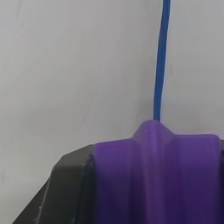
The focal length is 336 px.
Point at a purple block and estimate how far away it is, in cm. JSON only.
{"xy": [158, 194], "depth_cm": 7.3}
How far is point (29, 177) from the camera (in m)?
0.103
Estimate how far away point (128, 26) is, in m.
0.116
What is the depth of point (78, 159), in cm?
8.1
